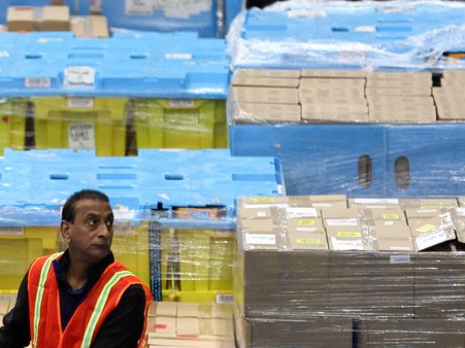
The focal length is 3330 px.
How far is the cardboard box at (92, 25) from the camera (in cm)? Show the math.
Endpoints: (70, 26), (108, 27)
Real size ≈ 28.9 cm
Size in pixels = √((108 - 70)² + (27 - 26)²) = 38 px
Depth = focal length × real size / size in pixels = 3330 × 28.9 / 38 = 2532.6 cm
